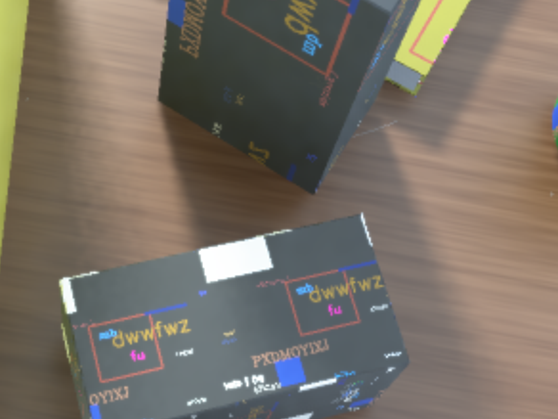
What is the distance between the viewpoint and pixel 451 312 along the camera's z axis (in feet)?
1.970

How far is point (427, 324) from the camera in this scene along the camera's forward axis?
0.597 metres

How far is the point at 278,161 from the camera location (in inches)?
23.70

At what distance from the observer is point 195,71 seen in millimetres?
571

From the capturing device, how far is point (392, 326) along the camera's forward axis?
0.511m
